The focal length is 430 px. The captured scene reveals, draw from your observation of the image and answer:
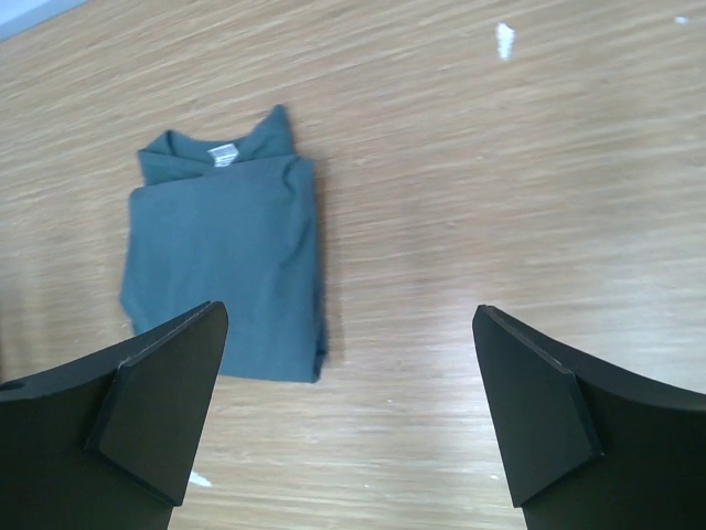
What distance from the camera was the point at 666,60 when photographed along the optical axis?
304mm

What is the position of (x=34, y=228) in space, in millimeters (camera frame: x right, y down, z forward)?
(-403, -46, 539)

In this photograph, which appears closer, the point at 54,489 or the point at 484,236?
the point at 54,489

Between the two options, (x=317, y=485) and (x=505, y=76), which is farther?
(x=317, y=485)

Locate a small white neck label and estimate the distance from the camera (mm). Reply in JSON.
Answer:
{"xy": [223, 152], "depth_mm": 428}

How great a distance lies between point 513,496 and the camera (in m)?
0.113

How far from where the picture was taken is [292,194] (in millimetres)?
363

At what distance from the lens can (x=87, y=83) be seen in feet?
1.660

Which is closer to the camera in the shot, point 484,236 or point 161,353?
point 161,353

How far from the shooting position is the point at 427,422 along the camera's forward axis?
1.201 feet

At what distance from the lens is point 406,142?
371mm

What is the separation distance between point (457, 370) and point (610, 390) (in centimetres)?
29.2

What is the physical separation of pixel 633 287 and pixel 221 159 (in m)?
0.377

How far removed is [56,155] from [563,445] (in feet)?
2.042

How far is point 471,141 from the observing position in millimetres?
352

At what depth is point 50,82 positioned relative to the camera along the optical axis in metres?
0.528

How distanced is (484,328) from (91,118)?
0.543 meters

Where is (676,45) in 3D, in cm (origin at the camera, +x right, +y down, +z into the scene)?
(22.7, -15.4, 30.2)
